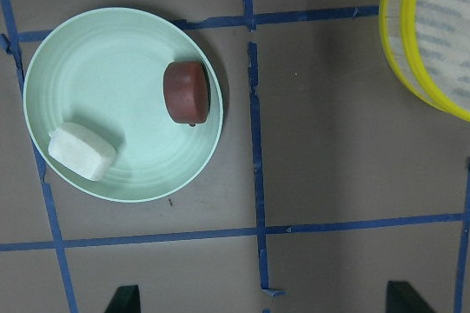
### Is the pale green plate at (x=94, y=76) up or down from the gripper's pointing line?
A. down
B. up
B

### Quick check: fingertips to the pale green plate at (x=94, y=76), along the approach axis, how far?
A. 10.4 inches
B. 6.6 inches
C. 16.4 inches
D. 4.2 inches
A

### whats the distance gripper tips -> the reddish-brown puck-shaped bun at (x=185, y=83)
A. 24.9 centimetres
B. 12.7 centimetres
A

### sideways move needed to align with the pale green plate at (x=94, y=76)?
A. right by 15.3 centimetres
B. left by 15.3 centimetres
B

